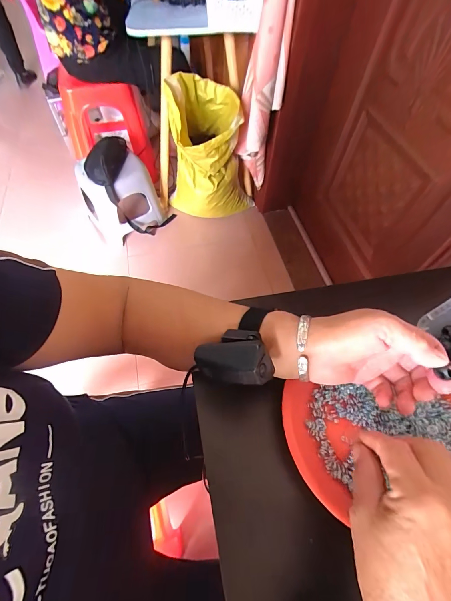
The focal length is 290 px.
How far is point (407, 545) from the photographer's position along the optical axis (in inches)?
7.06

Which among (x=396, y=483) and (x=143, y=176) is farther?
(x=143, y=176)

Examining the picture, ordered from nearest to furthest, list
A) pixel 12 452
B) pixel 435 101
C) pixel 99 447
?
1. pixel 12 452
2. pixel 99 447
3. pixel 435 101

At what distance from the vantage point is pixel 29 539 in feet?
0.626

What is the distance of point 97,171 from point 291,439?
121.1 cm

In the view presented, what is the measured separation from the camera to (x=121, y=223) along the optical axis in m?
1.310

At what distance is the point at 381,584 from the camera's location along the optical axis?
181 mm

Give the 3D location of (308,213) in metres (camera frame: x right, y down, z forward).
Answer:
(0.439, -0.464, 1.552)

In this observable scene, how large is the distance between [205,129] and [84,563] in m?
1.523

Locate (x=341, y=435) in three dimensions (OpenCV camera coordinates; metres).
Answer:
(0.119, 0.137, 0.306)

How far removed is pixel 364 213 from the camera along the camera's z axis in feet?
3.243

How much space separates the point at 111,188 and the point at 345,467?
3.925ft

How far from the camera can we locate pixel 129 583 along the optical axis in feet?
1.477

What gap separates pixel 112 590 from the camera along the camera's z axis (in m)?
0.443

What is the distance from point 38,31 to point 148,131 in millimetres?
779

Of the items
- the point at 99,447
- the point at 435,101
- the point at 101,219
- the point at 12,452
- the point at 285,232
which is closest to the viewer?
the point at 12,452

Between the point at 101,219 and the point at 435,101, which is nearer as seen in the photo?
the point at 435,101

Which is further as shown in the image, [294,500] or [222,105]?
[222,105]

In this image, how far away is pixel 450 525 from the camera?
0.179 m

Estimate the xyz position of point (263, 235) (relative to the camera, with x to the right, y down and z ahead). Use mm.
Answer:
(197, -345, 1534)

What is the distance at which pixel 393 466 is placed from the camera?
21.1 cm

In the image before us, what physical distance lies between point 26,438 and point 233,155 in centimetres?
131.0

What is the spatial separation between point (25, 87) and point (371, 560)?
2.980 metres
